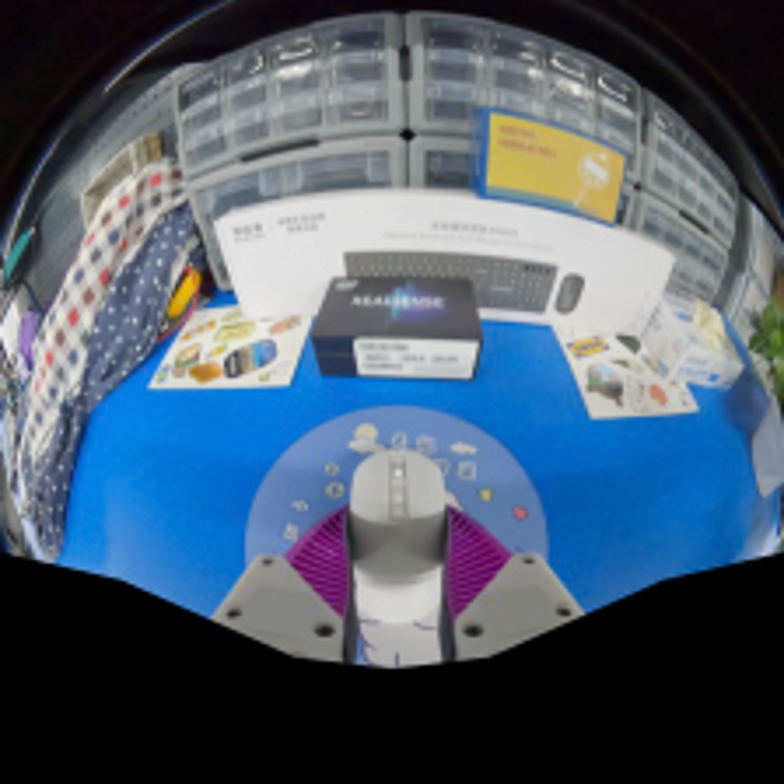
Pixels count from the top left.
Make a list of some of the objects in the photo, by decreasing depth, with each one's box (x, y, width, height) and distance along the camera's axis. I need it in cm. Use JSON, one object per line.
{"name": "sticker sheet", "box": [150, 304, 162, 84], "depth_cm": 32.2}
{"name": "white keyboard box", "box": [217, 189, 459, 147], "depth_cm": 28.5}
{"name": "sticker sheet", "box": [553, 326, 147, 94], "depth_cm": 27.5}
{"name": "clear plastic drawer cabinet", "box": [189, 140, 217, 147], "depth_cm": 25.9}
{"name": "black RealSense box", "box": [312, 276, 171, 102], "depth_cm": 25.1}
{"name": "clear plastic drawer cabinet", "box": [410, 136, 227, 88], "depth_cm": 24.8}

